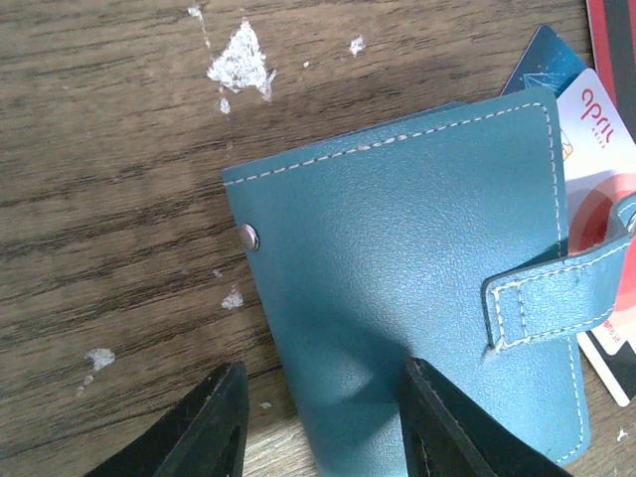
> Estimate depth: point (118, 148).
8.9 centimeters
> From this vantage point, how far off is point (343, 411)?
9.6 centimeters
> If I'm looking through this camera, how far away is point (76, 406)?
9.1 centimeters
